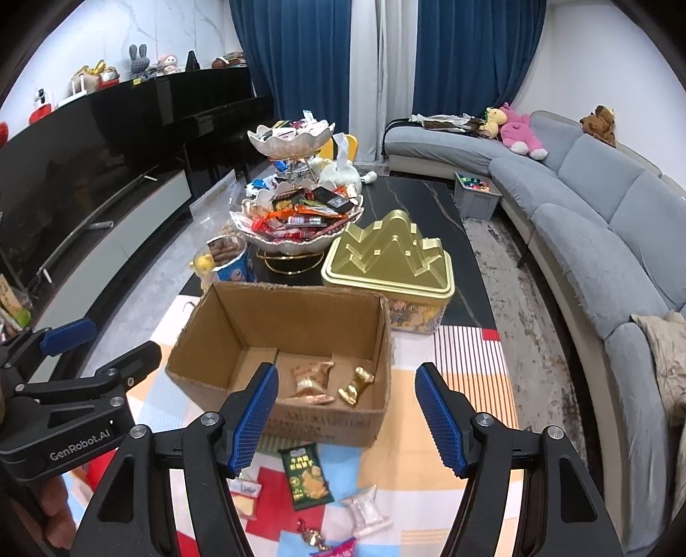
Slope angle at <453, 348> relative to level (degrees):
0°
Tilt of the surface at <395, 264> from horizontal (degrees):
70°
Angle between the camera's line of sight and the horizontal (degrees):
42°
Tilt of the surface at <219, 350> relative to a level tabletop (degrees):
89°
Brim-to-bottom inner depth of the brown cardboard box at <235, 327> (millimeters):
141 mm
